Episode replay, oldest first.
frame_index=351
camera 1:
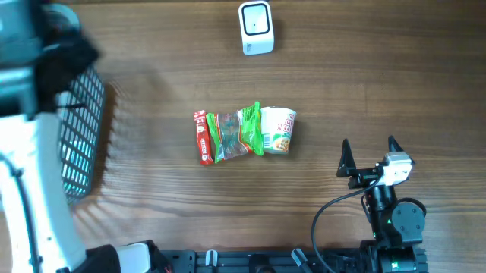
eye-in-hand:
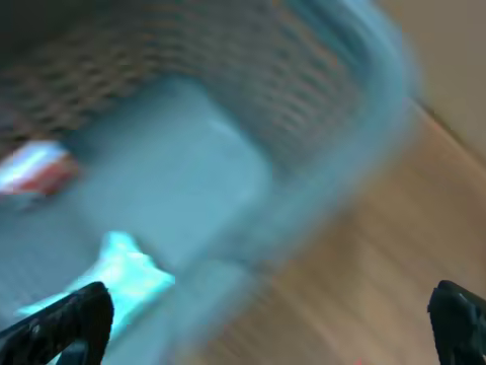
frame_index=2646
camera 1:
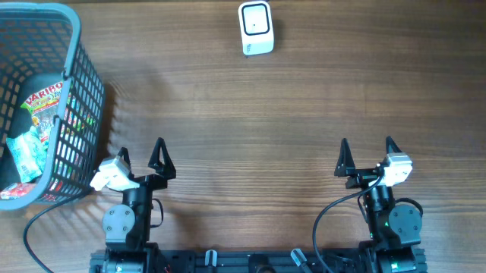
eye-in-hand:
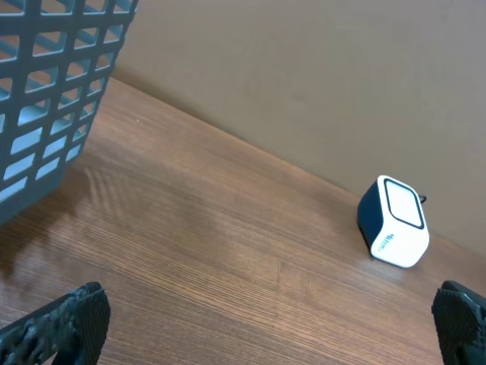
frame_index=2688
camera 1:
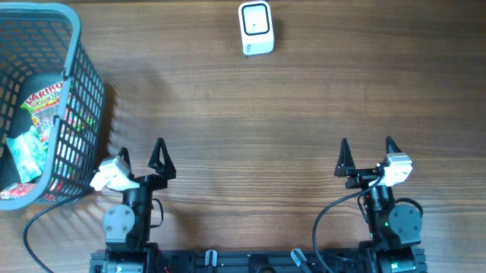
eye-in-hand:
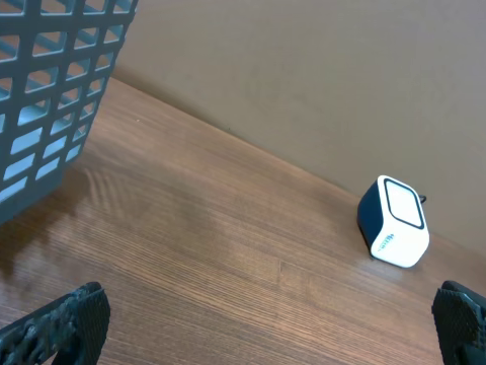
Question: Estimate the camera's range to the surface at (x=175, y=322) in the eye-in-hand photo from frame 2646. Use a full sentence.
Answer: The surface at (x=175, y=322) in the eye-in-hand photo from frame 2646 is at a depth of 27.4 centimetres.

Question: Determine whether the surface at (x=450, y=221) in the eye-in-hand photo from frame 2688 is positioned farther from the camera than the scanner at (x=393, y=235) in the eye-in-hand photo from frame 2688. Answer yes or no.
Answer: yes

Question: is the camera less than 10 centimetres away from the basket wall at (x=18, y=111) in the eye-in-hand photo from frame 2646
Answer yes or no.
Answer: no

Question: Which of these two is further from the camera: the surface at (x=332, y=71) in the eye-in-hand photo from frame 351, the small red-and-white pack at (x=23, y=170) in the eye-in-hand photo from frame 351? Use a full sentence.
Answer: Checking the surface at (x=332, y=71) in the eye-in-hand photo from frame 351 against the small red-and-white pack at (x=23, y=170) in the eye-in-hand photo from frame 351, the farther from the camera turns out to be the small red-and-white pack at (x=23, y=170) in the eye-in-hand photo from frame 351.

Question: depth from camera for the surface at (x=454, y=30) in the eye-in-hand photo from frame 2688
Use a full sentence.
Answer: Seen from the camera, the surface at (x=454, y=30) in the eye-in-hand photo from frame 2688 lies at a depth of 48.8 centimetres.

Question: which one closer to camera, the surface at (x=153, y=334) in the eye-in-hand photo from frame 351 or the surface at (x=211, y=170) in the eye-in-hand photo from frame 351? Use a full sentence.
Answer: Comparing the surface at (x=153, y=334) in the eye-in-hand photo from frame 351 with the surface at (x=211, y=170) in the eye-in-hand photo from frame 351, the nearer to the camera is the surface at (x=153, y=334) in the eye-in-hand photo from frame 351.

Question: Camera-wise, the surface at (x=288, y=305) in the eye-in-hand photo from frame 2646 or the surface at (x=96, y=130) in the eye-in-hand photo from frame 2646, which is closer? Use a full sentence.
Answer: The surface at (x=288, y=305) in the eye-in-hand photo from frame 2646 and the surface at (x=96, y=130) in the eye-in-hand photo from frame 2646 differ in depth, and the closer of them is the surface at (x=288, y=305) in the eye-in-hand photo from frame 2646.

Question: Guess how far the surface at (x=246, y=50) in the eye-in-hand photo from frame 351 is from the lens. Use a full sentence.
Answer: The camera is separated from the surface at (x=246, y=50) in the eye-in-hand photo from frame 351 by 30.8 centimetres.

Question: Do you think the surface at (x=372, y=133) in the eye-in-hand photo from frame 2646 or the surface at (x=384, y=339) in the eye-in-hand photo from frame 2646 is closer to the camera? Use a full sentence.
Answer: Looking at the surface at (x=372, y=133) in the eye-in-hand photo from frame 2646 and the surface at (x=384, y=339) in the eye-in-hand photo from frame 2646, the camera sits closer to the surface at (x=384, y=339) in the eye-in-hand photo from frame 2646.

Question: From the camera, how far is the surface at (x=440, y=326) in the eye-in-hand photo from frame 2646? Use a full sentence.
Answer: From where the picture was taken, the surface at (x=440, y=326) in the eye-in-hand photo from frame 2646 is about 8.7 centimetres away.

